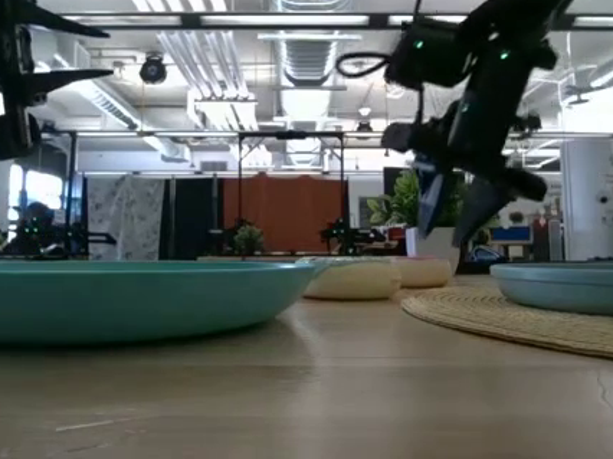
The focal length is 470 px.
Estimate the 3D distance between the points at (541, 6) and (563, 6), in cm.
4.9
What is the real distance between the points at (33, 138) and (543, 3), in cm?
51.5
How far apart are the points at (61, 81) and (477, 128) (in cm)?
39.3
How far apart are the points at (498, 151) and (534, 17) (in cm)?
13.0
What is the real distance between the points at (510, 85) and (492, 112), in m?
0.033
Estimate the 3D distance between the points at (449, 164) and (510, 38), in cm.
15.2
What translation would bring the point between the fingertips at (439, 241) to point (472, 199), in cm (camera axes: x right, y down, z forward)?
3.9, -4.4, 1.0
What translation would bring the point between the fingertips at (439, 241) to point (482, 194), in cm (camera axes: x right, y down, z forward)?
4.6, -4.9, 0.0
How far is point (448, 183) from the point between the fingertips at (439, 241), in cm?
7.4
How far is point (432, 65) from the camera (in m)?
0.486
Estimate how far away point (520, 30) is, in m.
0.463
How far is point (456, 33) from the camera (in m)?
0.496
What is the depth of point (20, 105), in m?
0.420
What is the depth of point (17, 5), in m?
0.389
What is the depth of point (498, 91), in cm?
45.8
